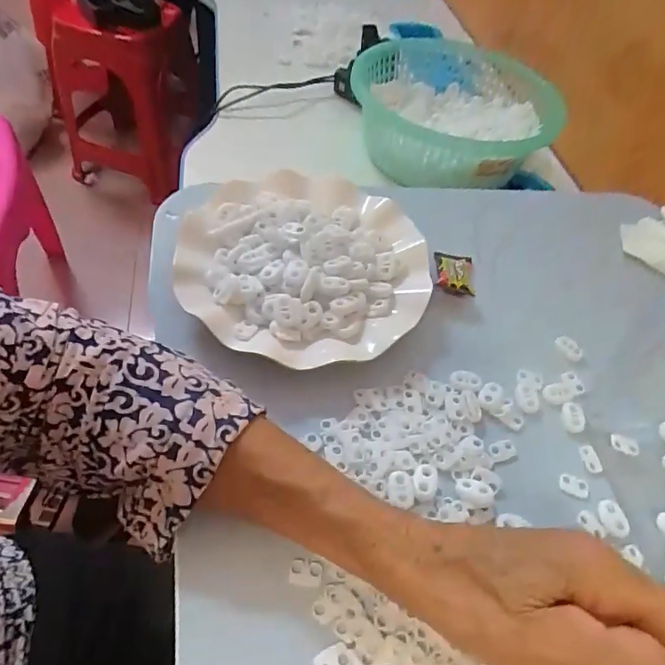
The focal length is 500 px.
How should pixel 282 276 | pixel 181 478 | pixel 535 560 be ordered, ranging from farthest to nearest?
pixel 282 276 > pixel 181 478 > pixel 535 560

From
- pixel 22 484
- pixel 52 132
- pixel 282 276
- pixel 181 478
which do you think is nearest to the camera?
pixel 181 478

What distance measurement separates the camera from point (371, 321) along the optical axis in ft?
1.18

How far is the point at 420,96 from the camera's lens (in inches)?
26.62

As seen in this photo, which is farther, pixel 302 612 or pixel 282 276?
pixel 282 276

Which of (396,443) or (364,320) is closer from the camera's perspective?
(396,443)

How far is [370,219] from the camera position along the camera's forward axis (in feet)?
1.34

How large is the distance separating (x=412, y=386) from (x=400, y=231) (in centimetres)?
13.5

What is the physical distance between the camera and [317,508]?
0.762ft

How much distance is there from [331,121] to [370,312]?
433 millimetres

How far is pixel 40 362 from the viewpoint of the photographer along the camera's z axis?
25.2 centimetres

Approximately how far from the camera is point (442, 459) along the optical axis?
0.32m

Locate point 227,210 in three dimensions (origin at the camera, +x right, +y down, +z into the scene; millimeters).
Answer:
(-81, -94, 388)

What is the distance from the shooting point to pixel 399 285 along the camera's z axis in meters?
0.38

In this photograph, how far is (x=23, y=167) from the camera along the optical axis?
1.14m

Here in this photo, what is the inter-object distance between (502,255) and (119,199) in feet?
5.27

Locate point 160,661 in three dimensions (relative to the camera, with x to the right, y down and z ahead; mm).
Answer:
(-141, 271, 414)

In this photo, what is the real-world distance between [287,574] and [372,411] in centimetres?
11.1

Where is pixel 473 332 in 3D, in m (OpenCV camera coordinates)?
(0.108, 0.000, 0.387)

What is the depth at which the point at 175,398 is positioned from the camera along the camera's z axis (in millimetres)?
261

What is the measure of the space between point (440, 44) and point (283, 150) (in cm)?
25.1

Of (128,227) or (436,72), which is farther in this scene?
(128,227)

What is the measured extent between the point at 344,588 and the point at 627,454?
0.21 meters
